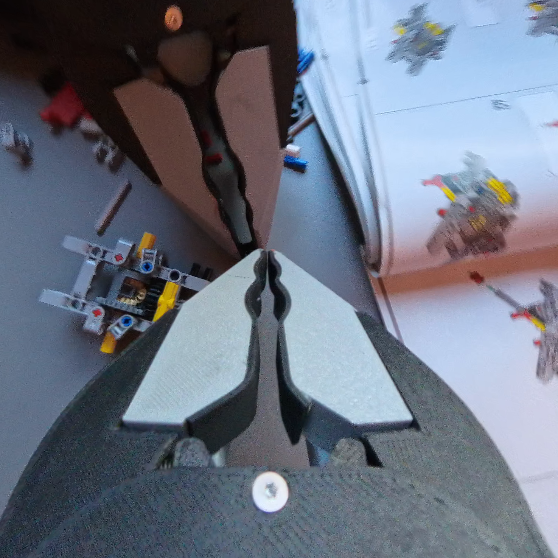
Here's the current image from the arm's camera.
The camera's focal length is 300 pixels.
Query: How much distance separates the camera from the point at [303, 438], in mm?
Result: Approx. 168 mm.
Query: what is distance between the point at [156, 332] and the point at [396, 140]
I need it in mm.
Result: Approx. 156 mm.
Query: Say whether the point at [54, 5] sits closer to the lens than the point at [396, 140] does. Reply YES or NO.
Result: YES.
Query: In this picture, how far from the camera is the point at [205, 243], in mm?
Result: Approx. 195 mm.
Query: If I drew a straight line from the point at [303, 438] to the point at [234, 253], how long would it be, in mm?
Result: Approx. 112 mm.
